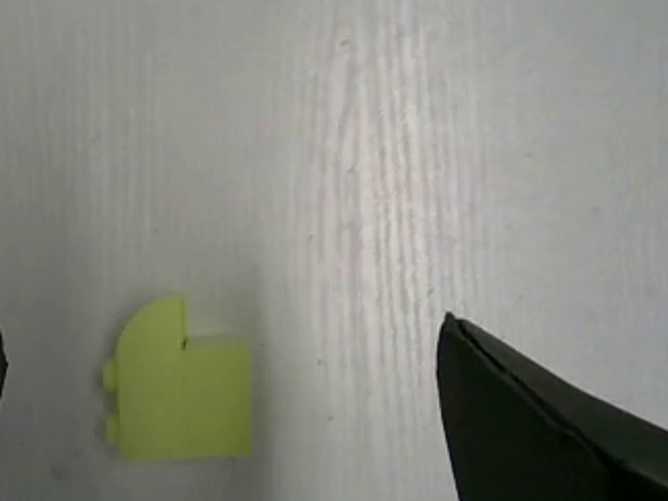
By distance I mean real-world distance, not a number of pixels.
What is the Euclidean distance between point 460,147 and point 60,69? approximately 0.135m
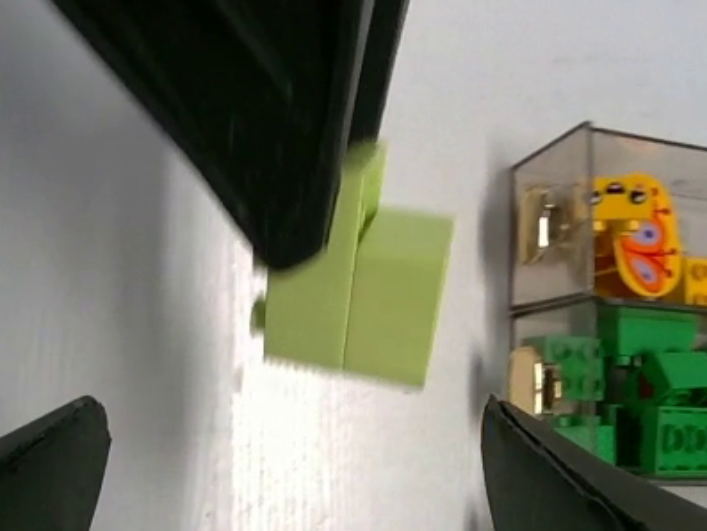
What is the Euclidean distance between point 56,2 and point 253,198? approximately 0.048m
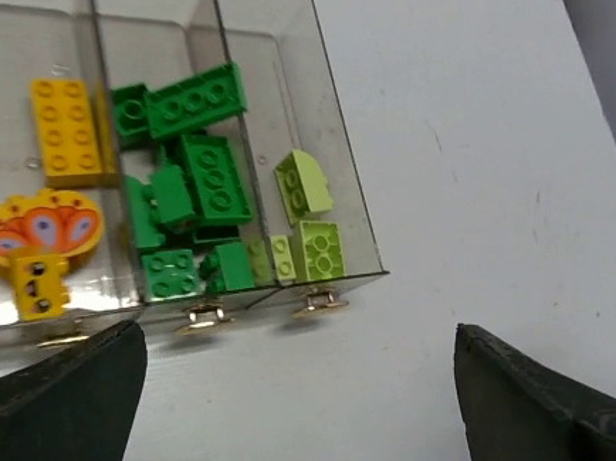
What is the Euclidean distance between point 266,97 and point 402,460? approximately 0.297m
